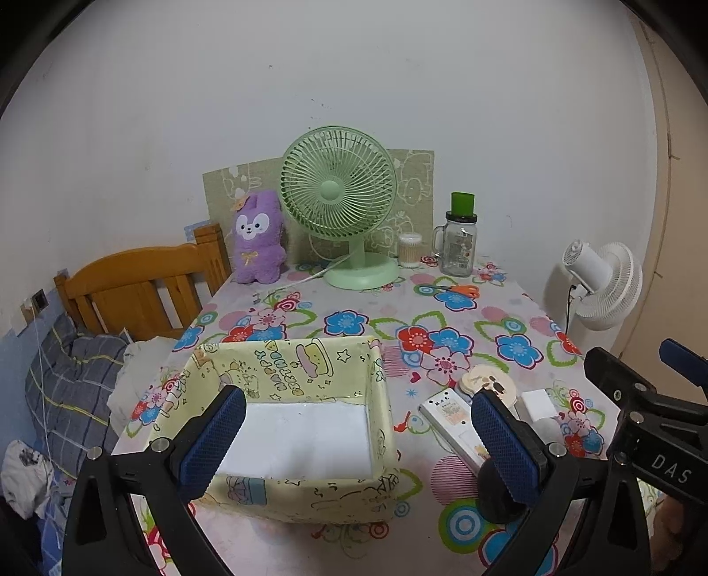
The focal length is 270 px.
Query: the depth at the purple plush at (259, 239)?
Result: Somewhere near 22.8 inches.
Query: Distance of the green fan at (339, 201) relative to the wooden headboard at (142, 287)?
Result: They're about 28.6 inches apart.
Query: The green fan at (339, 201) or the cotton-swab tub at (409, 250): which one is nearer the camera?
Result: The green fan is nearer.
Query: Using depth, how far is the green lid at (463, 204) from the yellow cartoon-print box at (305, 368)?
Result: Straight line: 18.2 inches.
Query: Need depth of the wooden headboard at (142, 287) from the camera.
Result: Close to 27.1 inches.
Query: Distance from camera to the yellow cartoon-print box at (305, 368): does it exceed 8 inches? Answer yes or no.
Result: yes
